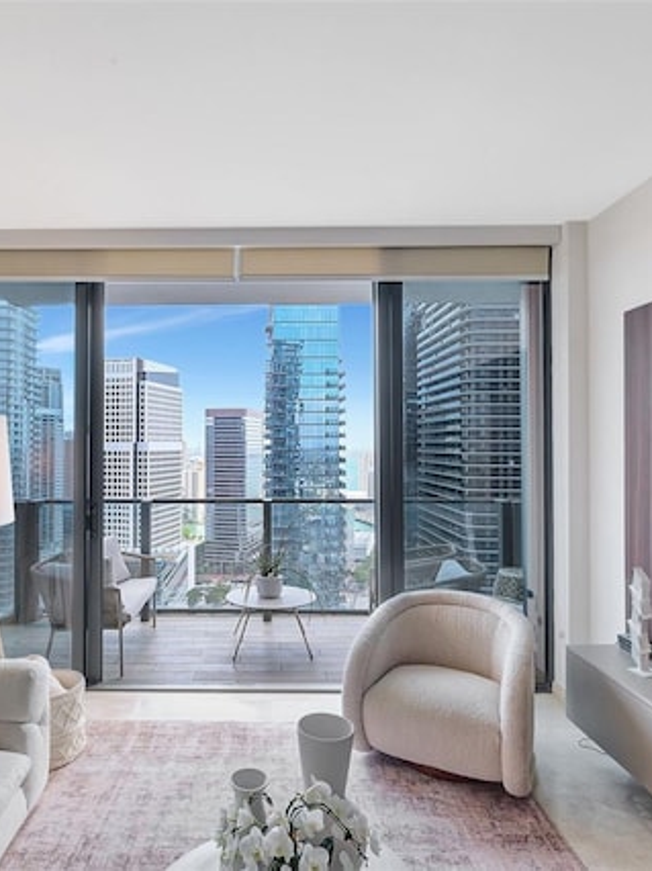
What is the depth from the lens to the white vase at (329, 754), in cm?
178.7
